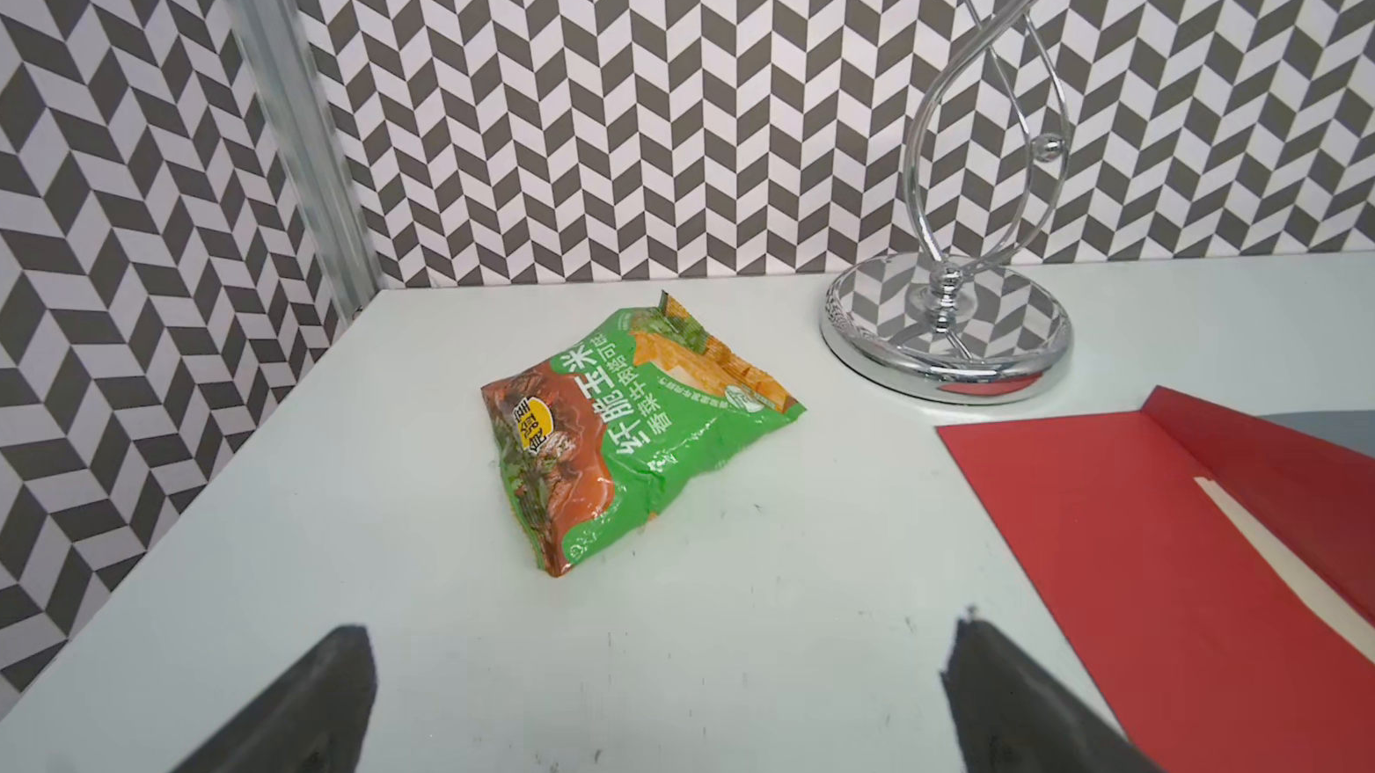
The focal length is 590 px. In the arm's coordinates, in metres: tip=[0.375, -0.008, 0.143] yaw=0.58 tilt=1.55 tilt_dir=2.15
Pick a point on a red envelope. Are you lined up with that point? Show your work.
Red envelope: at (1198, 538)
Spot straight below the gripper: below the image
Error right in the image ≈ 0.238 m
Error up in the image ≈ 0.121 m
Image right, in the arm's axes = (cos(yaw), sin(yaw)) = (cos(0.58), sin(0.58)) = (0.836, 0.548)
Image up, in the arm's axes = (-sin(yaw), cos(yaw)) = (-0.548, 0.836)
Move = error right · image right + error up · image up = 0.238 · (0.836, 0.548) + 0.121 · (-0.548, 0.836) = (0.133, 0.232) m
Goal = tip + move = (0.375, -0.008) + (0.133, 0.232) = (0.508, 0.224) m
Distance to move = √(0.133² + 0.232²) = 0.267 m
Lined up (within 0.02 m)? 0.267 ≥ 0.02, so no
